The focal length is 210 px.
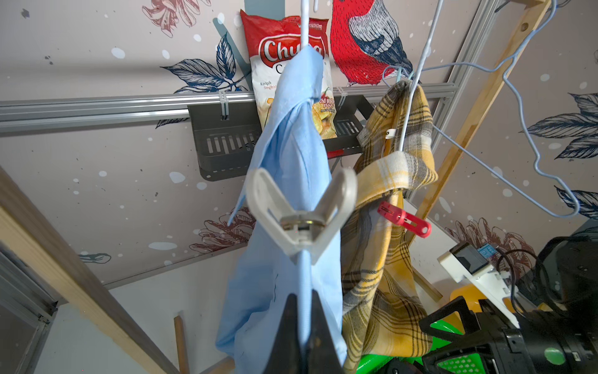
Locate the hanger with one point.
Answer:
(303, 25)

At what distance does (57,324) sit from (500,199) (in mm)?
1201

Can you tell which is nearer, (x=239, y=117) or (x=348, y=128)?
(x=239, y=117)

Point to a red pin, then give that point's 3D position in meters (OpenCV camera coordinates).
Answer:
[404,221], at (0.088, 0.030, 0.173)

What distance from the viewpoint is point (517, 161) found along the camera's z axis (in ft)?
1.964

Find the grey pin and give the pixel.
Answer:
(301,215)

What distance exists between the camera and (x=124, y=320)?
224 mm

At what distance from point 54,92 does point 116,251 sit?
1.184 ft

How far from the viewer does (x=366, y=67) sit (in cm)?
57.1

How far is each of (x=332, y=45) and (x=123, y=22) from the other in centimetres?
40.6

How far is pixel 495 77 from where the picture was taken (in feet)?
1.150

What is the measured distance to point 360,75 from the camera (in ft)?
1.895

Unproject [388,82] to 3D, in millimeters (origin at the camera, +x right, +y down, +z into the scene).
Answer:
(273, -280, 628)

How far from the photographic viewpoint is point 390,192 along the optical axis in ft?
0.669

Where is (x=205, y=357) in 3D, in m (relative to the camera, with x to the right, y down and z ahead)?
(-0.190, 0.338, 0.432)

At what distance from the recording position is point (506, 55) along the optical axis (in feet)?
1.091

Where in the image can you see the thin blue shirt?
(291, 140)

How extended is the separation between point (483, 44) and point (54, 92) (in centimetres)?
101.4

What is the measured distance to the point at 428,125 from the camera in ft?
0.903

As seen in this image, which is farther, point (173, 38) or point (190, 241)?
point (190, 241)

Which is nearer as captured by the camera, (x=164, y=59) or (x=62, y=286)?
(x=62, y=286)
